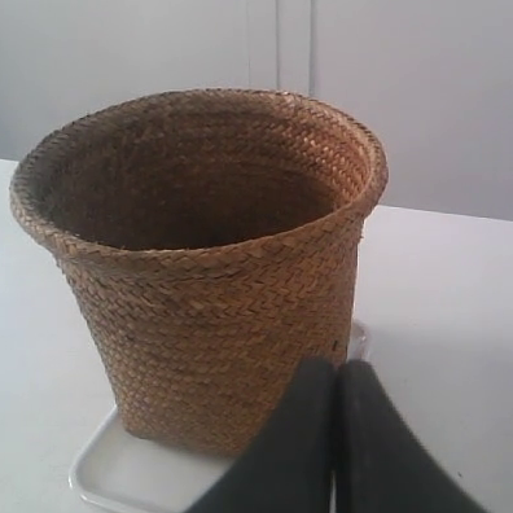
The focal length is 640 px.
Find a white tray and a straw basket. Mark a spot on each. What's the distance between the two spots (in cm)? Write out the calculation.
White tray: pixel (118, 479), depth ≈ 51.1 cm
Straw basket: pixel (201, 267), depth ≈ 36.3 cm
Gap across the image ≈ 20.0 cm
Depth gap = 51.1 - 36.3 = 14.8 cm
Total distance = √(gap across the image² + depth gap²) = √(20.0² + 14.8²) = 24.9 cm
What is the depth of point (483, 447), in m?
0.54
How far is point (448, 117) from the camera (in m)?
1.13
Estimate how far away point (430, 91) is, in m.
1.11
